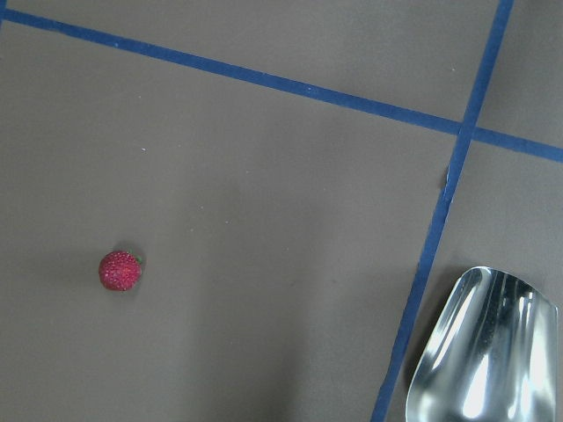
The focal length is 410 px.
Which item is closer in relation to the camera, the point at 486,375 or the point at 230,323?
the point at 486,375

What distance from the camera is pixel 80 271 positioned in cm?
34.0

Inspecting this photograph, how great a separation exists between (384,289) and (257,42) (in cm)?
21.6

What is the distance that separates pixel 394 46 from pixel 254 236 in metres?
0.18

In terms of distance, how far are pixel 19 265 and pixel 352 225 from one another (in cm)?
28.2

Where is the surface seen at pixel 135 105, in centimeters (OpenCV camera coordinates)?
(-12.0, -8.5, 33.2)

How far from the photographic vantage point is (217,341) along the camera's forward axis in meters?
0.33

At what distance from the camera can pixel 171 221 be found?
330 mm

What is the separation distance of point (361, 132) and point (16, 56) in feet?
0.97

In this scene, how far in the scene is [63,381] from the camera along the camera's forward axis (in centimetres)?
34.3

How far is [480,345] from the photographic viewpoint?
0.947 ft

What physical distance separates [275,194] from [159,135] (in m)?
0.11

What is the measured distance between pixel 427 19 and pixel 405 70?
0.134ft

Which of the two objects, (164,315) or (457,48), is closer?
(457,48)

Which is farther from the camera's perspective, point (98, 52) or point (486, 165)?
point (98, 52)

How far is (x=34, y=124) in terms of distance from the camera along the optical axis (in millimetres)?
342

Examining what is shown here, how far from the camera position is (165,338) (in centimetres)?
33.2

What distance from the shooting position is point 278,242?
32.0 cm

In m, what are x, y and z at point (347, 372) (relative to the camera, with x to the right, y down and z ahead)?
(0.050, 0.126, 0.316)

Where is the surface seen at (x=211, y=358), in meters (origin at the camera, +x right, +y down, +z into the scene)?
(-0.057, 0.120, 0.328)

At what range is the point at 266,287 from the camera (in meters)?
0.32
